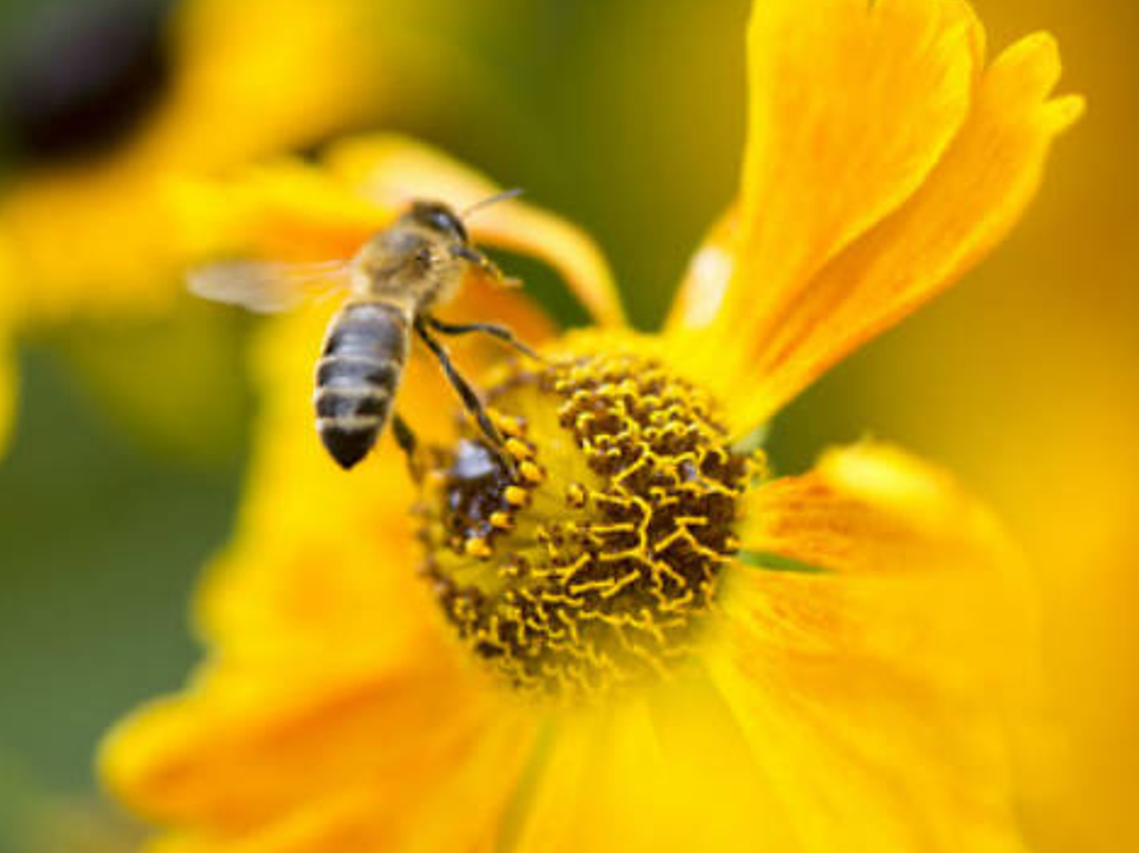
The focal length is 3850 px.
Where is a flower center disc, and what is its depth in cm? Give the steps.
Location: (584, 523)
Edges: (503, 676), (669, 370)
Size in the image = √((669 - 503)² + (676 - 370)²) = 348 px
Physical size ≈ 1.6 cm
Depth = focal length · physical size / size in the image = 3850 · 1.6 / 348 = 17.7 cm
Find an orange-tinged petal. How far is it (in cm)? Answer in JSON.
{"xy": [885, 701], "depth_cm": 16.2}
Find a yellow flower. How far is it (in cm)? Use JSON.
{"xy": [620, 628], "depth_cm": 17.4}
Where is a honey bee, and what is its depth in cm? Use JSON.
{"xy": [380, 324], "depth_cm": 17.9}
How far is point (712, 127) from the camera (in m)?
0.236
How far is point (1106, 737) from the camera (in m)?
0.172
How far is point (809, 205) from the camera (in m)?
0.164
